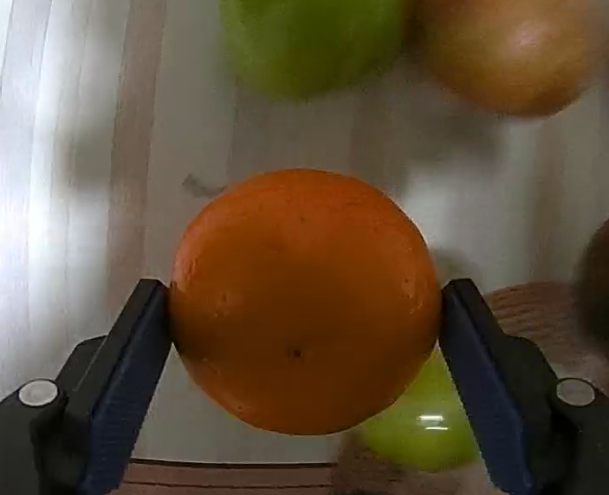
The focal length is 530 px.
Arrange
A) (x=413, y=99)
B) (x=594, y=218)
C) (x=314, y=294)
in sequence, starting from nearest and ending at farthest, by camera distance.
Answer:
(x=314, y=294), (x=413, y=99), (x=594, y=218)

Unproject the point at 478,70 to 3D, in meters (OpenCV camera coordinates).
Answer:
(0.050, -0.049, 0.140)

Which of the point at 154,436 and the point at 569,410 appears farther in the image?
the point at 154,436

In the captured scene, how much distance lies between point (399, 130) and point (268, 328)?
11.4 cm

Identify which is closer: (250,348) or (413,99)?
(250,348)

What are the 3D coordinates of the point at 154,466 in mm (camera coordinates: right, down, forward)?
(-59, 90, 196)

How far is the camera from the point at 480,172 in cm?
20.0

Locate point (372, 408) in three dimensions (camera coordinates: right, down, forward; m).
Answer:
(0.015, 0.036, 0.114)

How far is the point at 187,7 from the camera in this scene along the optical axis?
6.70 inches

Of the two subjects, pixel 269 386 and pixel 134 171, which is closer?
pixel 269 386

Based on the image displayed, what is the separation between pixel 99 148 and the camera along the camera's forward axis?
0.568 feet

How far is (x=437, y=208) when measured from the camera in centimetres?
19.9

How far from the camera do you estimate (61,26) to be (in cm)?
16.3

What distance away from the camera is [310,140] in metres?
0.186

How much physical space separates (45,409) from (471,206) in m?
0.170

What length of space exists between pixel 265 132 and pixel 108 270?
0.075 metres

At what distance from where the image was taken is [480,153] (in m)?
0.199

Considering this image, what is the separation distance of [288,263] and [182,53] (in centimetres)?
10.8

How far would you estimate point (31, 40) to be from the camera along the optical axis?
0.531ft

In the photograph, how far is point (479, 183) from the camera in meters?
0.201

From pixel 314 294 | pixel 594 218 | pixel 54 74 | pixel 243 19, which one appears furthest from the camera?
pixel 594 218

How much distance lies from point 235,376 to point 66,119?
11.6 cm

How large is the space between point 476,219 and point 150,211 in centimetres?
12.4
